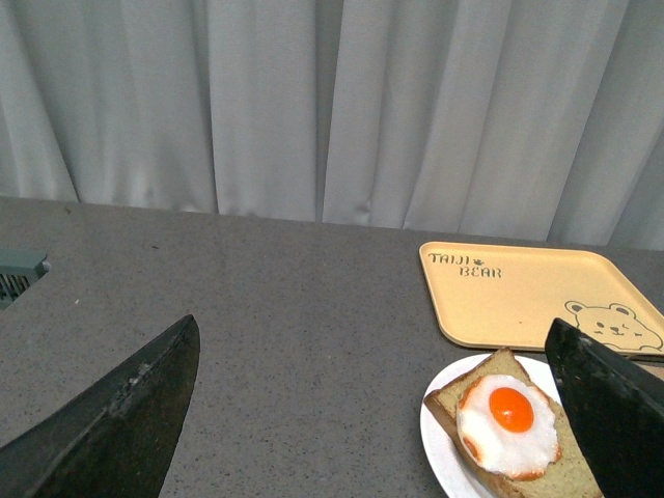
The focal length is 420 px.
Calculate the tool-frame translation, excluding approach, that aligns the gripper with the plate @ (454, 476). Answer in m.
To center the plate @ (454, 476) on the tool axis, the gripper moves 0.092 m to the right and 0.264 m down.
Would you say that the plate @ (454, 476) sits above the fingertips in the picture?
No.
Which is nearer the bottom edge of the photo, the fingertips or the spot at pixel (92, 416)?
The spot at pixel (92, 416) is closer to the bottom edge than the fingertips.
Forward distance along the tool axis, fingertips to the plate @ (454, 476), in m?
The plate @ (454, 476) lies ahead of the gripper tips, along the gripper axis, by 0.125 m.
